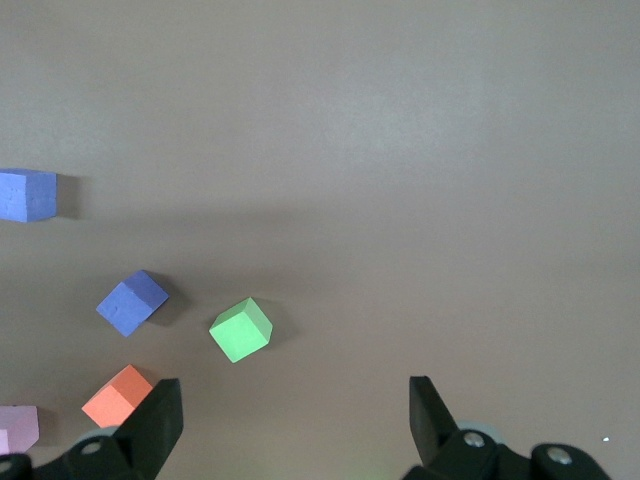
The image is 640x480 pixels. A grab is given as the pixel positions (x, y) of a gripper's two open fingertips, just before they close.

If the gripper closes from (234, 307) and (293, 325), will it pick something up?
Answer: No

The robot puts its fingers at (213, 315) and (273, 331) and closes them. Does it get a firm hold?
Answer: Yes

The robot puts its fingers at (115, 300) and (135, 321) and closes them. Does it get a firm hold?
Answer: No

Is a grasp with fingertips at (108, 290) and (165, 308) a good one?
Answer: Yes

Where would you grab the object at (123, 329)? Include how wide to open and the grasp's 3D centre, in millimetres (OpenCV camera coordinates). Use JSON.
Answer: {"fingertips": [[110, 286], [160, 316]], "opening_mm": 82, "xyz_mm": [-270, 87, 556]}

